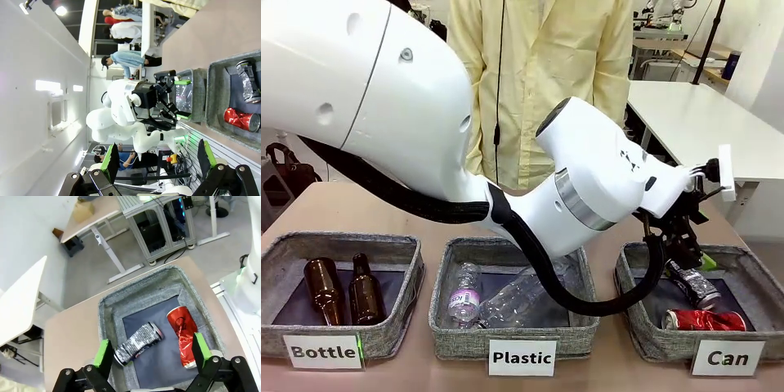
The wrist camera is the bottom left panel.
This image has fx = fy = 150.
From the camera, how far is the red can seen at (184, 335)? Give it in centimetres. The red can seen at (184, 335) sits about 26.7 centimetres away.
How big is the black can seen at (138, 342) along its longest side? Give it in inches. It comes to about 4.8 inches.
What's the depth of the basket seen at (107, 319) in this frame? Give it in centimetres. About 37.1 centimetres from the camera.
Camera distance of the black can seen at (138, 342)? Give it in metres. 0.320 metres, roughly.
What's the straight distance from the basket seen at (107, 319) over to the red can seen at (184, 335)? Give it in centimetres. Looks like 19.6 centimetres.
